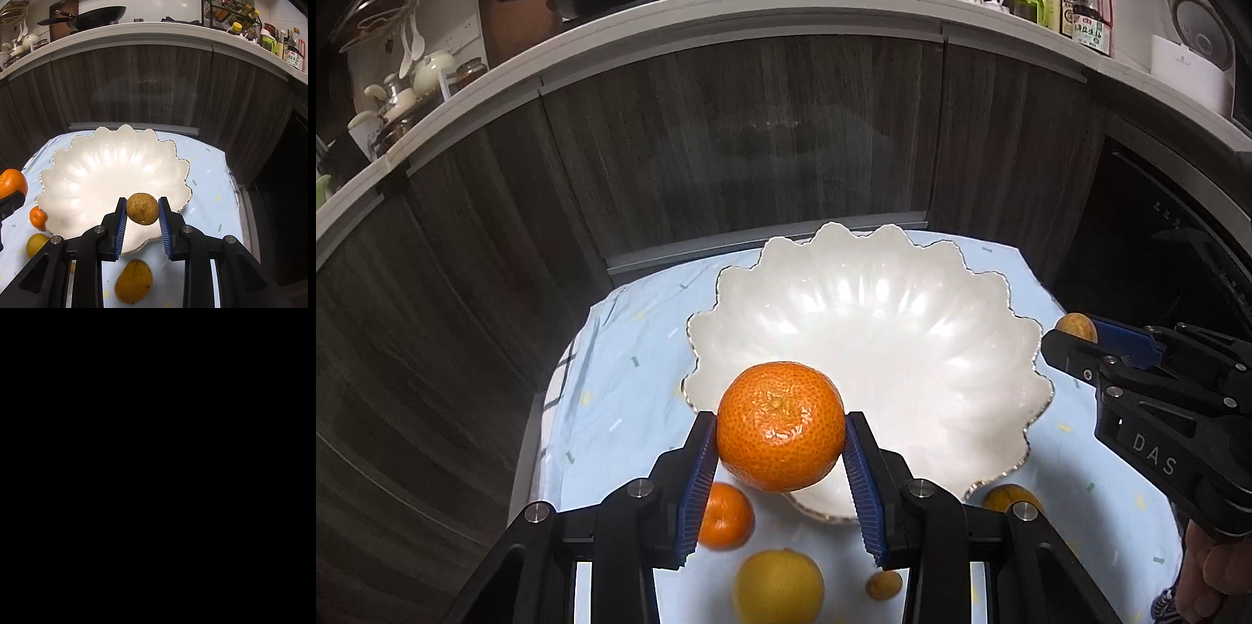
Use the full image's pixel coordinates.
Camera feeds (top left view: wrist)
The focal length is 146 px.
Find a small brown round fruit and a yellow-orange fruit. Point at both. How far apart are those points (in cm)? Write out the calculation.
Small brown round fruit: pixel (142, 208), depth: about 10.5 cm
Yellow-orange fruit: pixel (133, 280), depth: about 15.2 cm
Offset in the image plane: about 12.8 cm
Depth offset = 15.2 - 10.5 = 4.7 cm
Distance = sqrt(offset in the image plane^2 + depth offset^2) = sqrt(12.8^2 + 4.7^2) = 13.6 cm
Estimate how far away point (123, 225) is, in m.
0.091
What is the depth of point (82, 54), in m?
0.377
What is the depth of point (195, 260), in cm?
5.3
